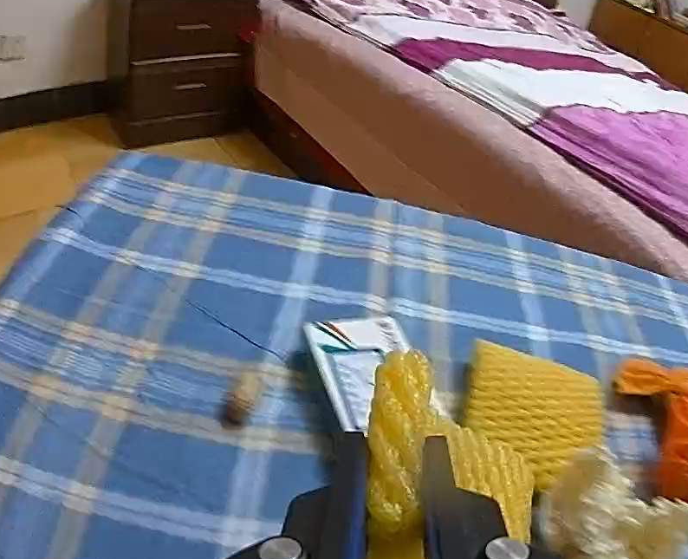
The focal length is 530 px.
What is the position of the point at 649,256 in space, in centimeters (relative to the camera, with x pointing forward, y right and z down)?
(73.3, 47.3, -4.2)

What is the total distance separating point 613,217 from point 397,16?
0.973 meters

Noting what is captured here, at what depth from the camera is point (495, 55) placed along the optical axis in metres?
1.310

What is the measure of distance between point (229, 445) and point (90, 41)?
180.0cm

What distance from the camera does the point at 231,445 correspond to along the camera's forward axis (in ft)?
0.725

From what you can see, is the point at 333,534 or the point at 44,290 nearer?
the point at 333,534

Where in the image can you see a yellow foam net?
[395, 432]

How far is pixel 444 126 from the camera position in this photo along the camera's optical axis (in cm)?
101.3

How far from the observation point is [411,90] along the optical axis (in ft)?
3.569

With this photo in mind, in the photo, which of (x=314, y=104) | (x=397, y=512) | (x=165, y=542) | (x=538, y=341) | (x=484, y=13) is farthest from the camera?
(x=484, y=13)

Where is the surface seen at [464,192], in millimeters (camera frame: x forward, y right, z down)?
(1004, 231, -169)

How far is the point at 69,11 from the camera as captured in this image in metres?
1.439

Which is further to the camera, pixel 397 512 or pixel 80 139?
pixel 80 139

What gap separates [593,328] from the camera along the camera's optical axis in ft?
1.112

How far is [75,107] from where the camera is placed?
1648mm

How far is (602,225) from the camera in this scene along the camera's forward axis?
2.582ft

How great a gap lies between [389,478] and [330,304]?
7.97 inches

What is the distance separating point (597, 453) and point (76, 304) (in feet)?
0.876
